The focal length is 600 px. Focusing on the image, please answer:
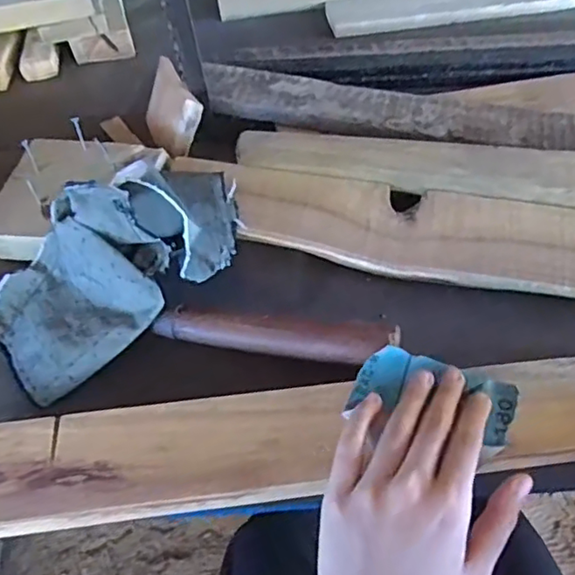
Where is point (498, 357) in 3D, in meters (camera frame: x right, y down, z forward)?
(0.145, 0.048, 0.396)

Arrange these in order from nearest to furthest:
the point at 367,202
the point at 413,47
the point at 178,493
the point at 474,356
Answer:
1. the point at 178,493
2. the point at 474,356
3. the point at 367,202
4. the point at 413,47

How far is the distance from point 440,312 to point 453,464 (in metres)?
0.14

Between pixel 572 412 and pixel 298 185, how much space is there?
24.5 centimetres

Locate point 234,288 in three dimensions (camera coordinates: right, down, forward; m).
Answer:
(-0.037, 0.001, 0.437)

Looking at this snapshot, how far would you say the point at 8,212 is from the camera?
465 millimetres

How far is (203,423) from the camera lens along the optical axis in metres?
0.35

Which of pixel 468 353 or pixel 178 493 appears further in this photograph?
pixel 468 353

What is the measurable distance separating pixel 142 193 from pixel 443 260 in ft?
0.68

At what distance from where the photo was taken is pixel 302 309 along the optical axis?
1.415ft

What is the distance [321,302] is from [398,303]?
0.185 ft

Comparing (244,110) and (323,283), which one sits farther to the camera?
(244,110)

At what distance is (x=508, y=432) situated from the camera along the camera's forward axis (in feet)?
1.08

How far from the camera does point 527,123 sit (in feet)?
1.59

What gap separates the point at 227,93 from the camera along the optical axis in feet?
1.69

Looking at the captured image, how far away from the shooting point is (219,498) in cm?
32.9

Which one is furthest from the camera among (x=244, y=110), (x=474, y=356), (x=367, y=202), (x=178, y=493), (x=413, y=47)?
(x=413, y=47)

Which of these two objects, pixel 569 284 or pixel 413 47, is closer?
pixel 569 284

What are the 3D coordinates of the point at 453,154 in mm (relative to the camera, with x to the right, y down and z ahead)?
(125, -100, 441)

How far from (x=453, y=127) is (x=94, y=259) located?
30.0 centimetres

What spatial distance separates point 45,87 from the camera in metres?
0.60

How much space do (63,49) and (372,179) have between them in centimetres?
36.0

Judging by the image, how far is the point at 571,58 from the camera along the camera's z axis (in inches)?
21.50
